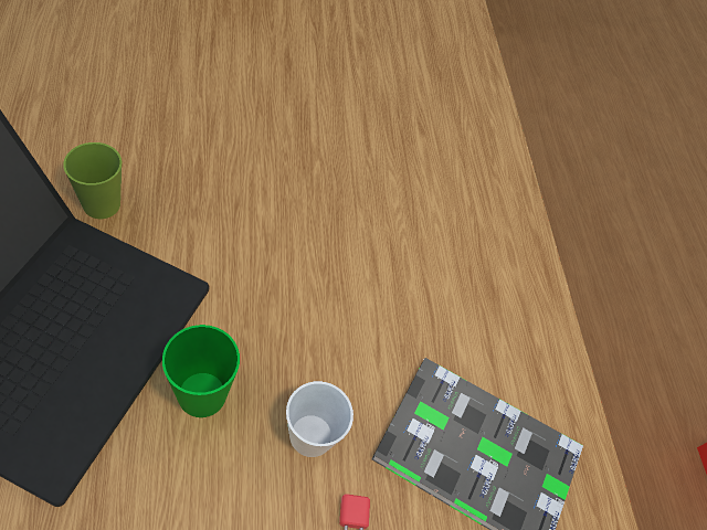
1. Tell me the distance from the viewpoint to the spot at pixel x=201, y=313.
The distance from the camera to the spot at pixel x=201, y=313 is 962 millimeters.
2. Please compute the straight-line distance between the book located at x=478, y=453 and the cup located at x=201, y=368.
The book located at x=478, y=453 and the cup located at x=201, y=368 sit about 384 millimeters from each other.
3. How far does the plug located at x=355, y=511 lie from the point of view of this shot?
Looking through the camera, the plug located at x=355, y=511 is about 832 millimeters away.
